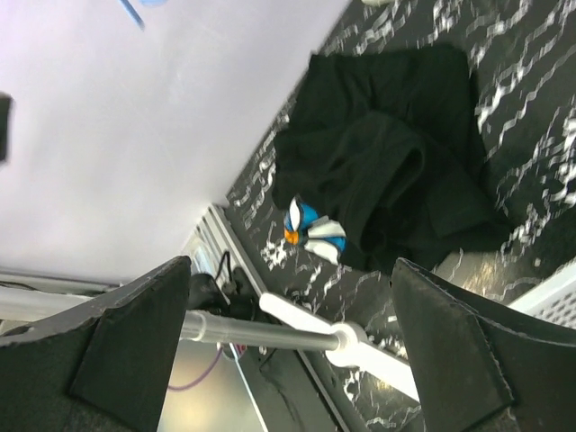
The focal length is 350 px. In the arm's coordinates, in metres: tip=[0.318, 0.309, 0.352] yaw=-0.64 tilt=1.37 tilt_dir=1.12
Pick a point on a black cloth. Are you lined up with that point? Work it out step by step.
Black cloth: pixel (381, 148)
Where the gripper would land if lowered straight down: (507, 332)
Error right in the image ~ -0.039 m
Error up in the image ~ 0.174 m
Image right, in the arm's axes = (cos(yaw), sin(yaw)) = (cos(-0.64), sin(-0.64)) = (0.802, -0.597)
Image up, in the arm's axes = (-sin(yaw), cos(yaw)) = (0.597, 0.802)
Move = error right * image right + error up * image up = -0.039 * (0.802, -0.597) + 0.174 * (0.597, 0.802) = (0.073, 0.163) m
Goal = tip + move = (0.318, 0.309) + (0.073, 0.163) = (0.391, 0.472) m
Distance to move = sqrt(0.073**2 + 0.163**2) = 0.179 m
Lined up (within 0.02 m)? 0.179 >= 0.02, so no
